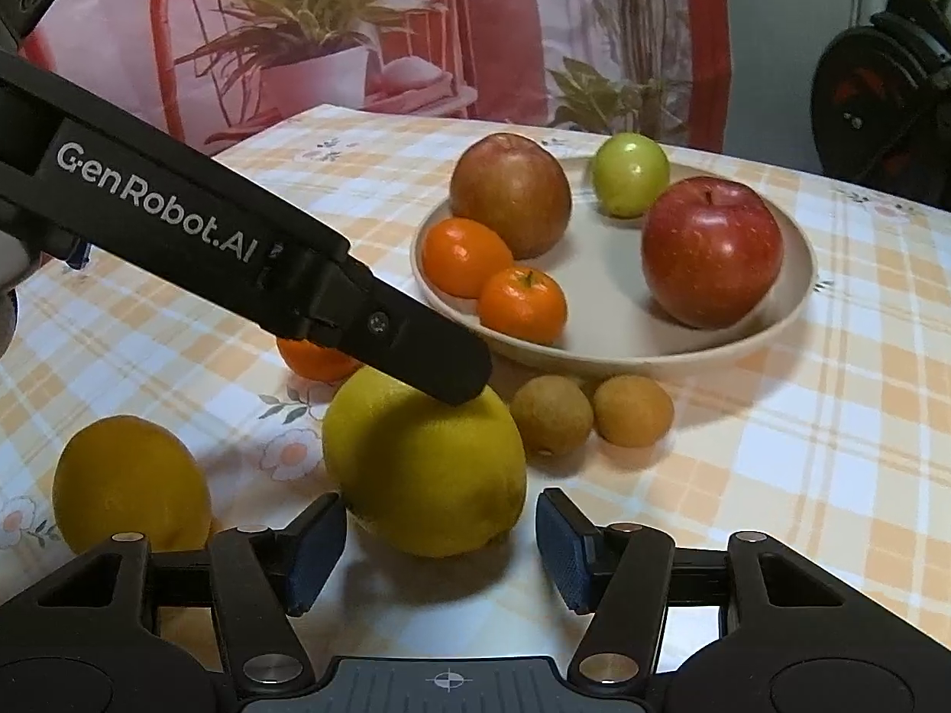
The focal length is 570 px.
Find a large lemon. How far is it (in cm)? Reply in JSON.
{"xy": [425, 462], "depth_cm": 12.9}
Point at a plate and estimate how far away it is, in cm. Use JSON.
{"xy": [786, 312], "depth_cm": 20.0}
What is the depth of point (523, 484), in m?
0.143
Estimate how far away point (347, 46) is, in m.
0.644
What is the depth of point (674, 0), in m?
0.725
